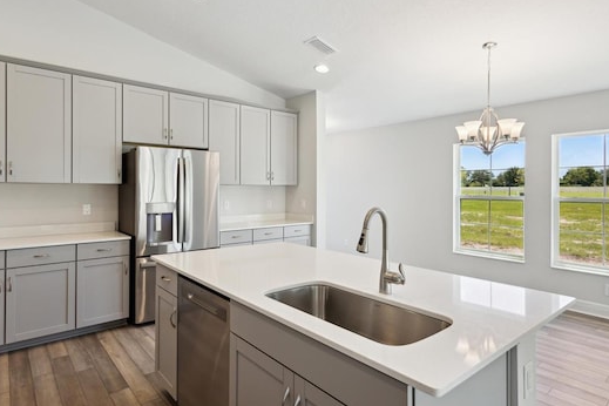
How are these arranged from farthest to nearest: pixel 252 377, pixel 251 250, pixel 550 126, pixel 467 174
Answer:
pixel 467 174
pixel 550 126
pixel 251 250
pixel 252 377

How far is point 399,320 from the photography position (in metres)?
1.50

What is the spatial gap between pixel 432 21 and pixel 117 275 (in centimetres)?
361

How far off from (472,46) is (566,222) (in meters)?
2.45

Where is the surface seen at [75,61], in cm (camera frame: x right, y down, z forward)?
(-237, -146, 346)

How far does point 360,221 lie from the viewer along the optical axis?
6.62 metres

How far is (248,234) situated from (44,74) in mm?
2566

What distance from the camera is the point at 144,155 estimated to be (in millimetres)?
3330

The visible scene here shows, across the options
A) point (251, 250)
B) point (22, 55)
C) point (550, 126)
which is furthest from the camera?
point (550, 126)

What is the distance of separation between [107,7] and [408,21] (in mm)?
3024

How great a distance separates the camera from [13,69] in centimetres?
286

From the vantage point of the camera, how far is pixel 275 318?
132 cm

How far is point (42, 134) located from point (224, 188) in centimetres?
212

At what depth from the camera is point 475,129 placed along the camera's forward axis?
10.0 feet

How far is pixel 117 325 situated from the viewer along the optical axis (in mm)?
3400

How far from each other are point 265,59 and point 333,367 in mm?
3639

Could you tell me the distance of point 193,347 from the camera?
76.2 inches

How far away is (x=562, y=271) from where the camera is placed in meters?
4.21

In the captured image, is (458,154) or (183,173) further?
(458,154)

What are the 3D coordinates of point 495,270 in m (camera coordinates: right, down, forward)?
(2.47, 0.87, 4.77)

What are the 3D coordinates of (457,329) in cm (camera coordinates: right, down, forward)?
(51, 42, 124)

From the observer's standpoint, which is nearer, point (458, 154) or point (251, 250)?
point (251, 250)

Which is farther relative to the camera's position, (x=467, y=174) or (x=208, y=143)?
(x=467, y=174)
